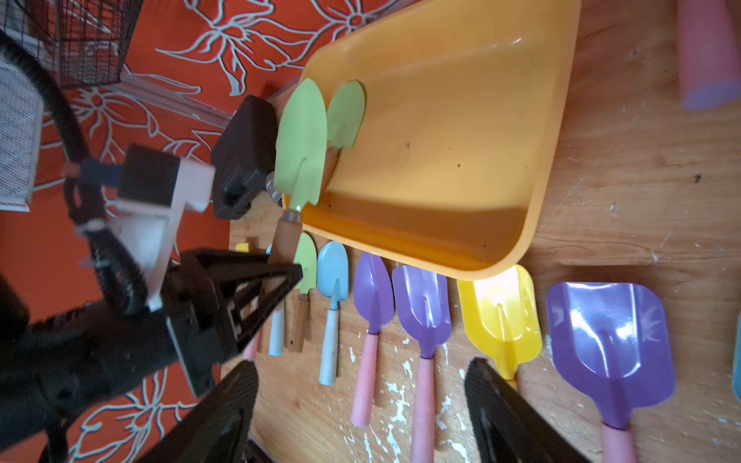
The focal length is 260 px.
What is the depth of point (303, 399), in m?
0.461
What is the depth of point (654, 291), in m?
0.196
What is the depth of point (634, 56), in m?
0.213
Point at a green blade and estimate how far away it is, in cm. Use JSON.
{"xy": [302, 129], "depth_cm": 23.9}
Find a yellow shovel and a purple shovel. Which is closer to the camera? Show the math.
Yellow shovel: pixel (498, 299), depth ≈ 25.6 cm
Purple shovel: pixel (606, 319), depth ≈ 20.3 cm
Comparison: 20.3 < 25.6
Answer: purple shovel
